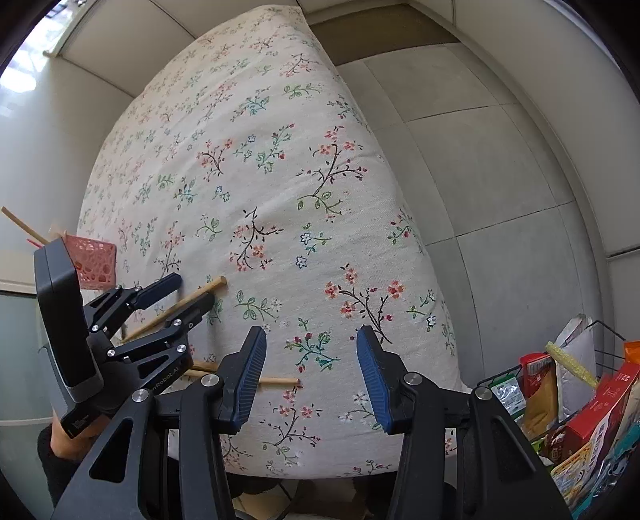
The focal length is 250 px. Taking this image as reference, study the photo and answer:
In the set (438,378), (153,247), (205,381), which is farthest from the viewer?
(153,247)

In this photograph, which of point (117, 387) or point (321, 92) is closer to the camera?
point (117, 387)

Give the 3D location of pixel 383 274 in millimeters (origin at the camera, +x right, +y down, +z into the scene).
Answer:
(48, 3, 162)

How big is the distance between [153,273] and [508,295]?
0.597m

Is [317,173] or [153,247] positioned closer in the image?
[317,173]

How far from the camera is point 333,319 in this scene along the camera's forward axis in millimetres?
173

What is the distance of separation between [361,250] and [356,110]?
0.497 feet

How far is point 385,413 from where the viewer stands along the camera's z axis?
0.222ft

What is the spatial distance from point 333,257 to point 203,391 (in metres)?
0.129

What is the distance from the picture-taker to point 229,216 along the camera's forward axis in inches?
8.51

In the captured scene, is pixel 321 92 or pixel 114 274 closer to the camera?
pixel 321 92

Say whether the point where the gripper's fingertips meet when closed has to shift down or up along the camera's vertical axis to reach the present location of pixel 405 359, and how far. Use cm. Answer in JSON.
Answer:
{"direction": "down", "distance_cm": 2.4}

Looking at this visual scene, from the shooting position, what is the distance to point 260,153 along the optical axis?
0.689ft

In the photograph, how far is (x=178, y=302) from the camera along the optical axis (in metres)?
0.230

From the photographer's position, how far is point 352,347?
0.545 feet

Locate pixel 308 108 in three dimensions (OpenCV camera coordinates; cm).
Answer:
(-0.4, -15.2, 19.5)

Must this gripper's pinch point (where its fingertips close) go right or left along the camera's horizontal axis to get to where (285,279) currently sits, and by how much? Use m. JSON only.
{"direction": "left", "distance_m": 0.022}

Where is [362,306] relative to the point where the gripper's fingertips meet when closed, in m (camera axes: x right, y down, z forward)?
(0.033, -0.012, 0.037)

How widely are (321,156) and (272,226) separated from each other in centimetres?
7.0

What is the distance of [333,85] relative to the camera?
20.0 cm

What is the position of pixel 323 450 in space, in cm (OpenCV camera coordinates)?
(0.9, 14.9, 16.4)

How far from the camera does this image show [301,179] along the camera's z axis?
19.1cm

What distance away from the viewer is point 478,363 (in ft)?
1.256

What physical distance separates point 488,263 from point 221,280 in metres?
0.469

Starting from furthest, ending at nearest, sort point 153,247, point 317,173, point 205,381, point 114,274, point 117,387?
point 114,274, point 153,247, point 317,173, point 117,387, point 205,381

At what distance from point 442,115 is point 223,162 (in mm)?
531

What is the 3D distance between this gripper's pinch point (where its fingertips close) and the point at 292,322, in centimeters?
5.7
